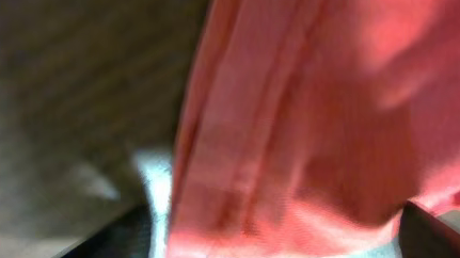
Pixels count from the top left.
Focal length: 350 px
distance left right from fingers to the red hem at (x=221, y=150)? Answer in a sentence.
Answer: Laterally, the red hem at (x=221, y=150) lies away from the gripper tips by 12 millimetres to the left.
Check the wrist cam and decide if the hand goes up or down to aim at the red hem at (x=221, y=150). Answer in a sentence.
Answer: From the wrist cam's viewpoint, getting the tool on the red hem at (x=221, y=150) means going up.
